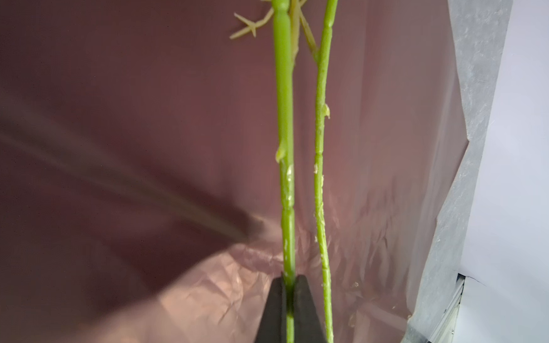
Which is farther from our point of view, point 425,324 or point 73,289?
point 425,324

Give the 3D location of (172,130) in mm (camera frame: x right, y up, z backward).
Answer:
(-41, 16, -86)

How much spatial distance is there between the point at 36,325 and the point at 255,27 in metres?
0.134

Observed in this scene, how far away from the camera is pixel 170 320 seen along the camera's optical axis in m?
0.101

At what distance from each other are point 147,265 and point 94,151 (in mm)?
47

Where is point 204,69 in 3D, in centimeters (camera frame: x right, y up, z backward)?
(-2.9, 4.0, -8.9)

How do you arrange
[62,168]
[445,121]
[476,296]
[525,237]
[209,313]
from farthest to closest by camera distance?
[476,296]
[525,237]
[445,121]
[209,313]
[62,168]

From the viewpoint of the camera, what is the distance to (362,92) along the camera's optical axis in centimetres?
14.9

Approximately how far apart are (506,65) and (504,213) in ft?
0.912

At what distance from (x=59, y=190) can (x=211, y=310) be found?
83mm

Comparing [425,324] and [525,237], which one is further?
[525,237]

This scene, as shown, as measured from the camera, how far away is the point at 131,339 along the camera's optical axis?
0.093m

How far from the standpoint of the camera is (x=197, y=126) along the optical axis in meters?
0.091

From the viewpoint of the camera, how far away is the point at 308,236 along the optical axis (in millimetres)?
146

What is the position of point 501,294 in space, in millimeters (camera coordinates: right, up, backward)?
(542, -275, -478)

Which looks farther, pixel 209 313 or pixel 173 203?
pixel 209 313

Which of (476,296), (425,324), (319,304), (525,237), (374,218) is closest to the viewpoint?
(319,304)

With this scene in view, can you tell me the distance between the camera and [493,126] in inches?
15.28

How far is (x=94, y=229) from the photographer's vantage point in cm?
7.9

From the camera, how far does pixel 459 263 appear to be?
0.458m

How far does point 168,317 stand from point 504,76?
58.6 centimetres

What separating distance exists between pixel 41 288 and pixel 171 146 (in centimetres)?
6.0

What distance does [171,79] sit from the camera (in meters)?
0.083
